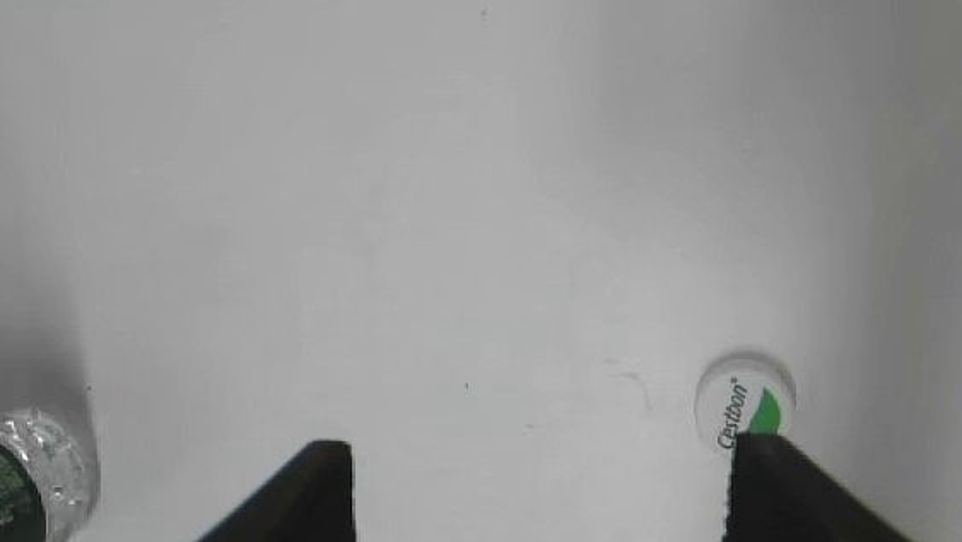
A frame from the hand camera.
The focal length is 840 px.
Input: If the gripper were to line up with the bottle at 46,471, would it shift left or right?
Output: It's left for the bottle at 46,471.
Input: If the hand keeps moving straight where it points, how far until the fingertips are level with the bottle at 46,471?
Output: I'd say 176 millimeters.
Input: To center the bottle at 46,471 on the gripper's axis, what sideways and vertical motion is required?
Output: The gripper should go 186 millimeters to the left and 111 millimeters down.
